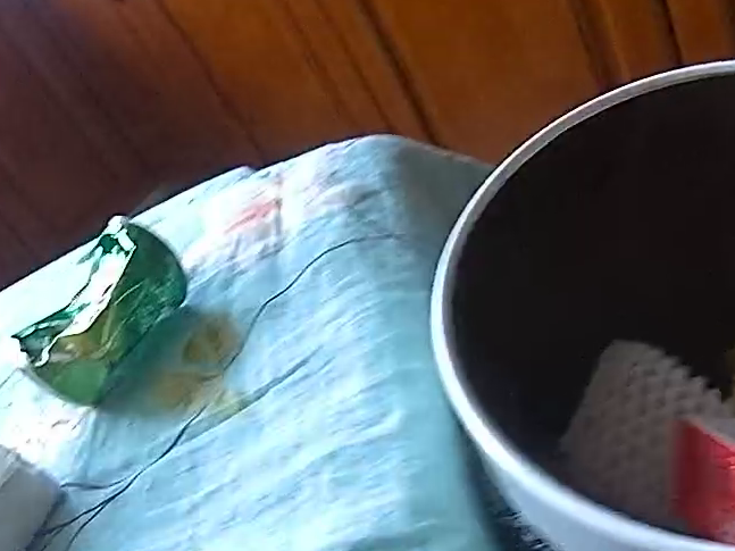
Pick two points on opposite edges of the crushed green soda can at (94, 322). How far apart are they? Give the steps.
Physical size ≈ 7.9 cm
Endpoints: (44, 382), (163, 241)
Size in the image = sqrt((163 - 44)^2 + (382 - 241)^2) = 185 px
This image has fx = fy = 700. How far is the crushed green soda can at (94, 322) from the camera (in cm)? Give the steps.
Distance = focal length * physical size / size in the image = 700 * 7.9 / 185 = 29.9 cm
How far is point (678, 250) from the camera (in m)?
0.24
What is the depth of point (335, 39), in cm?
80.6
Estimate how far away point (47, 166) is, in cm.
139.9
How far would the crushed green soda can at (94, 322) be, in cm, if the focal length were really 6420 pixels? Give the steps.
Distance = focal length * physical size / size in the image = 6420 * 7.9 / 185 = 274.2 cm
